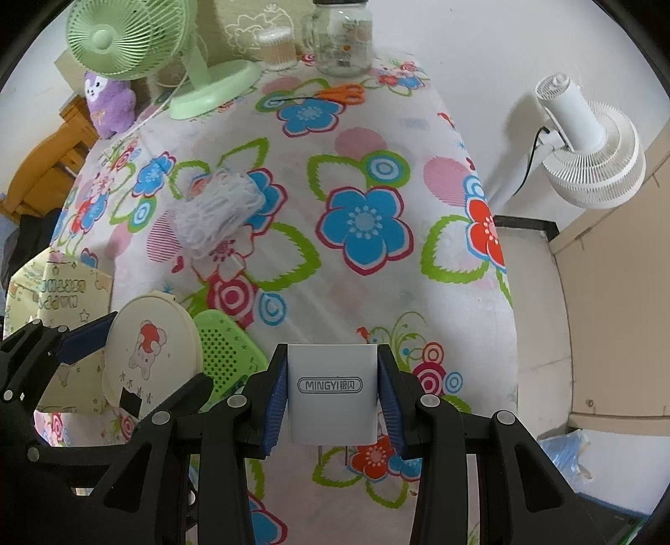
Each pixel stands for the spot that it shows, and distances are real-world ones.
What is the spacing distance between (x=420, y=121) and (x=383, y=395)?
0.30m

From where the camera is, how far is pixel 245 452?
64 mm

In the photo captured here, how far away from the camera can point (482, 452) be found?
0.06m

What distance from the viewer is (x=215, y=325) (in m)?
0.19

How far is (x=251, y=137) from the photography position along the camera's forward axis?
25.7cm

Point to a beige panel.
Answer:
(620, 302)

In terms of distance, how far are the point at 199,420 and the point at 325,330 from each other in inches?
4.91

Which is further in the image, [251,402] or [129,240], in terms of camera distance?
[129,240]

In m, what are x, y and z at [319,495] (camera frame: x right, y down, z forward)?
(-0.010, 0.160, 0.150)

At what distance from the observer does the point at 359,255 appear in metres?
0.20

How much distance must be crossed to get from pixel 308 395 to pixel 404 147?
0.816ft

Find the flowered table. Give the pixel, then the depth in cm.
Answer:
(377,294), 19.3 cm

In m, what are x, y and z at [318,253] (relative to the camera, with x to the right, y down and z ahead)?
(-0.012, -0.027, 0.206)

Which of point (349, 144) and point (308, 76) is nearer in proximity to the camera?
point (349, 144)

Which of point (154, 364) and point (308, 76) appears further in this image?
point (308, 76)

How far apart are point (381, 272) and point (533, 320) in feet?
3.50

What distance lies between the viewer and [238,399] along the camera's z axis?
7.7 centimetres

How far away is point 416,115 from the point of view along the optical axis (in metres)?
0.25

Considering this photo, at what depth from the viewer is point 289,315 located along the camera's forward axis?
19.3cm
